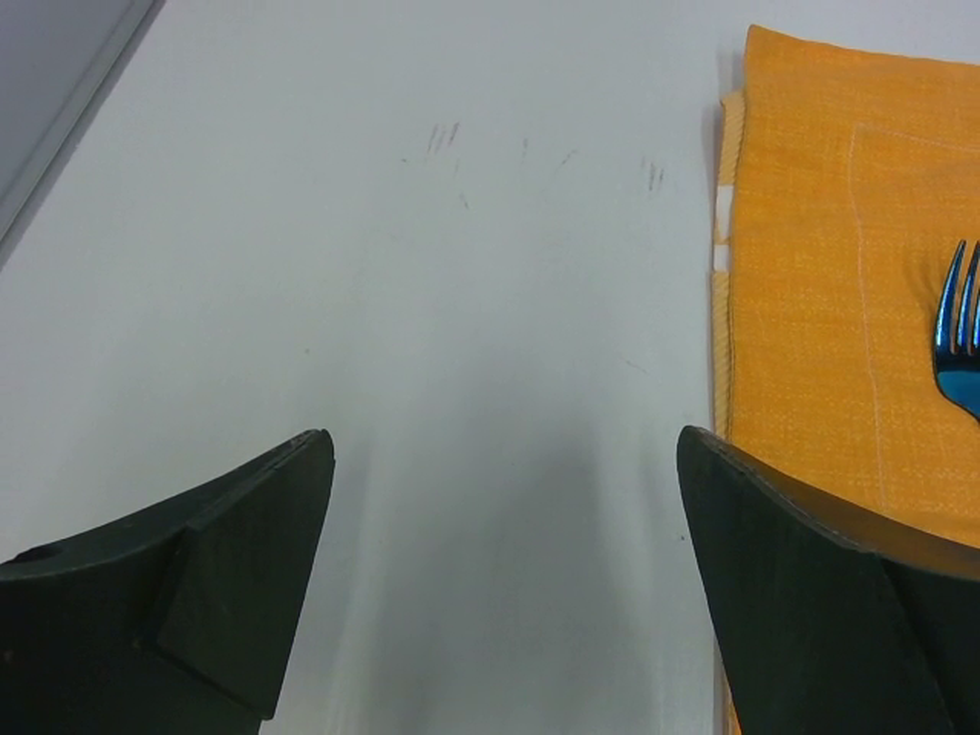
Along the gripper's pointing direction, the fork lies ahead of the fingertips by 0.06 m.
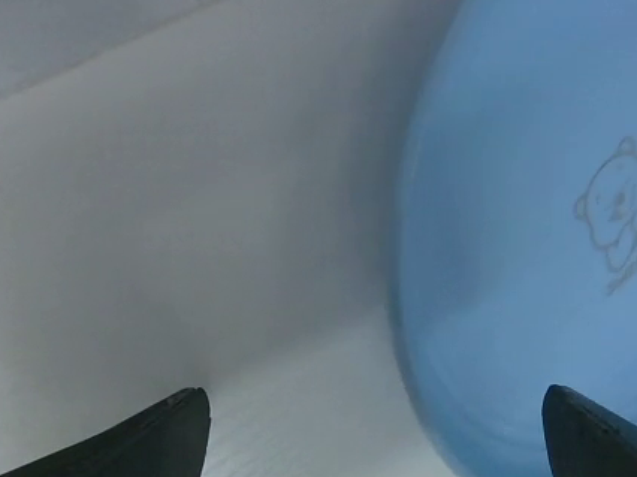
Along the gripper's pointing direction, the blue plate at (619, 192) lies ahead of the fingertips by 0.08 m.
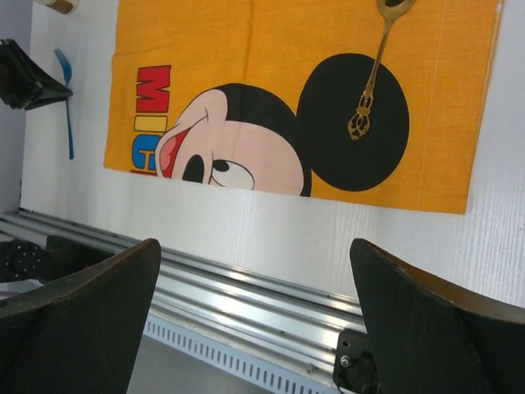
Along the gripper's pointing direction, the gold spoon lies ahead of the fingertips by 0.23 m.
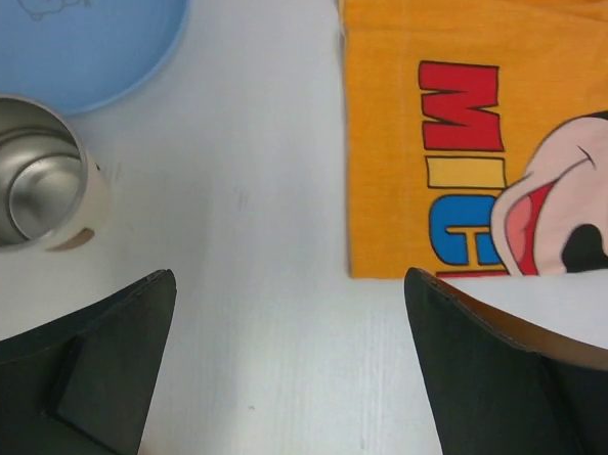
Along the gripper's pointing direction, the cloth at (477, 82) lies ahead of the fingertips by 0.23 m.
